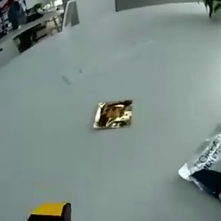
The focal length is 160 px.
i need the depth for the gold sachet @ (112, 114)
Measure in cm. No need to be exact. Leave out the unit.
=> 28
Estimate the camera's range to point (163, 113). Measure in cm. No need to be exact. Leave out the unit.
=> 26
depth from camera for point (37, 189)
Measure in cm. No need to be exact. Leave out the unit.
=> 22
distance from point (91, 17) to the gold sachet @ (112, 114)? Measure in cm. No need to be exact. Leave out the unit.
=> 268
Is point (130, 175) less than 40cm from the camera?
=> Yes
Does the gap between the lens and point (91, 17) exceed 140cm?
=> Yes
